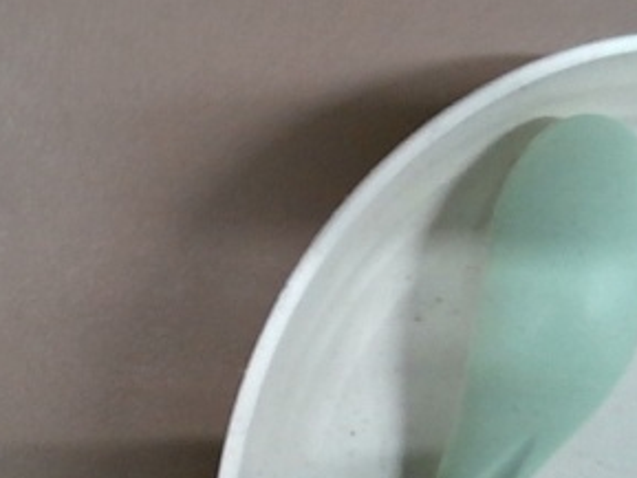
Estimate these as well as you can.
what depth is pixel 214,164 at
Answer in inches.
7 inches
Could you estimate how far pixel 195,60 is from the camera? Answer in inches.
7 inches
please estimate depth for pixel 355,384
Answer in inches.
7 inches
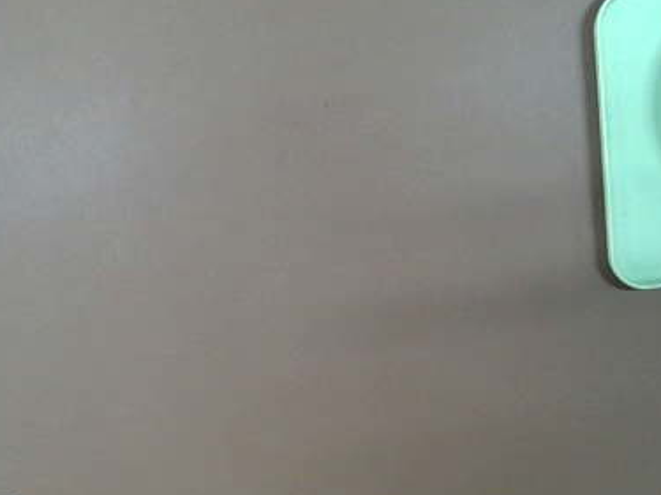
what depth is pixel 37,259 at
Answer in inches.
23 inches
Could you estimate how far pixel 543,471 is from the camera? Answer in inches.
26 inches
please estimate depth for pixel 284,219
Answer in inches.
24 inches
